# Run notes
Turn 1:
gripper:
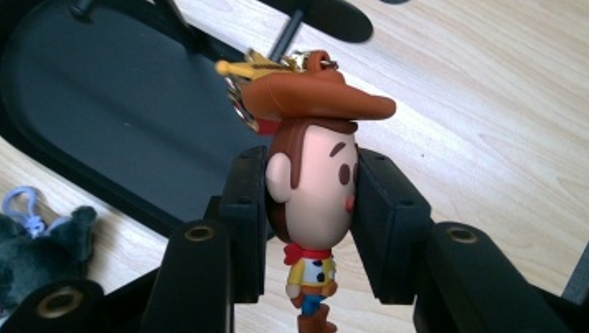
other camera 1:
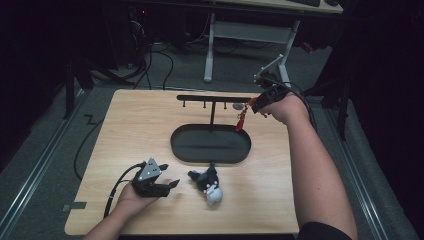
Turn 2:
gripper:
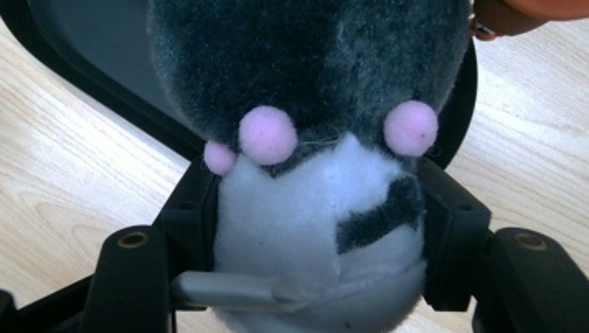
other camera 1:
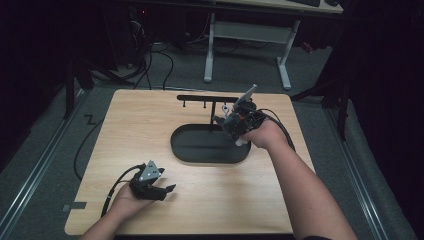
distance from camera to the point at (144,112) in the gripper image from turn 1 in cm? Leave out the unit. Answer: 30.2
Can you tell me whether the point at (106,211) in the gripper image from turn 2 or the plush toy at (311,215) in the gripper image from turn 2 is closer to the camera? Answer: plush toy at (311,215) in the gripper image from turn 2
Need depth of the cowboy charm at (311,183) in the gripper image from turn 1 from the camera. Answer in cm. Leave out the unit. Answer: 9.0
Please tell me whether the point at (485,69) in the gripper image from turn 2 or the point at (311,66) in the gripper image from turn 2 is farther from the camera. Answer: point at (485,69) in the gripper image from turn 2
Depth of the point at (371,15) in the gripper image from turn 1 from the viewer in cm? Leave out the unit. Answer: 31.5
